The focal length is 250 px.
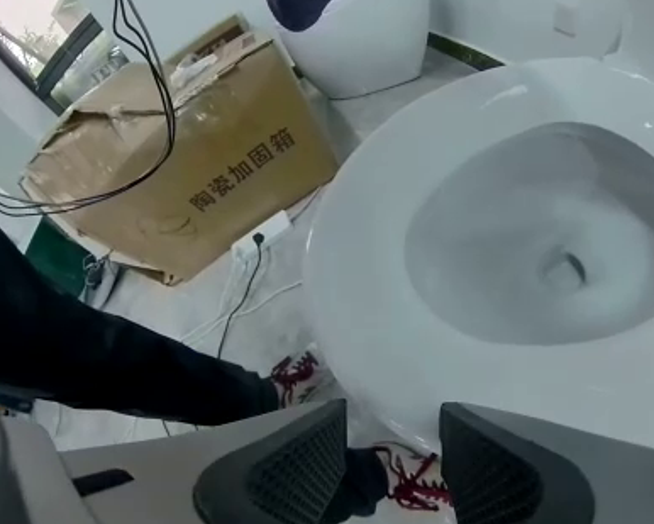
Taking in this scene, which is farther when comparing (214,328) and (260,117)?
(214,328)

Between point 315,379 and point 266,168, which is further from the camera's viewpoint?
point 266,168

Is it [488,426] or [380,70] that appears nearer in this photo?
[488,426]

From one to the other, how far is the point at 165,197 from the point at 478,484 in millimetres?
864

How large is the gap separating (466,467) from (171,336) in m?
1.05

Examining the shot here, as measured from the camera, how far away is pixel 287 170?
0.77 metres

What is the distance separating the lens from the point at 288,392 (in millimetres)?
513

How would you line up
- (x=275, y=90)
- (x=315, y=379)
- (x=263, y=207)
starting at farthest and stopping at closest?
(x=263, y=207) > (x=275, y=90) > (x=315, y=379)

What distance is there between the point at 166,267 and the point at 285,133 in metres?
0.62

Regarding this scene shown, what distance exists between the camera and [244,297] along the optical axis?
796 millimetres

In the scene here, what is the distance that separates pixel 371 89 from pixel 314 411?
1.27 metres

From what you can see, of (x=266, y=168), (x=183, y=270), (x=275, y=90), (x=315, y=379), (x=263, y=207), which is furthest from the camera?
(x=183, y=270)

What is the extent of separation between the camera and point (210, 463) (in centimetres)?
5.7

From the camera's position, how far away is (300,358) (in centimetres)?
57.5

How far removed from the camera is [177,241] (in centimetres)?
82.8

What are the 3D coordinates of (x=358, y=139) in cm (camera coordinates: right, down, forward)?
(10.3, -46.6, 93.4)

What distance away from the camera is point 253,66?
54.6 centimetres

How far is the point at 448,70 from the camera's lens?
0.97 m

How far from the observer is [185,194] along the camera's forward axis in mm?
720

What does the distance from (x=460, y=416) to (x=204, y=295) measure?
3.117 feet

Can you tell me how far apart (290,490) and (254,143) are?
753 millimetres

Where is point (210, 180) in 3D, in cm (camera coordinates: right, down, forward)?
(-33.2, -22.7, 71.8)

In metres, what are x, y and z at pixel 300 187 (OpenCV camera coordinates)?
(-0.088, -0.238, 0.831)
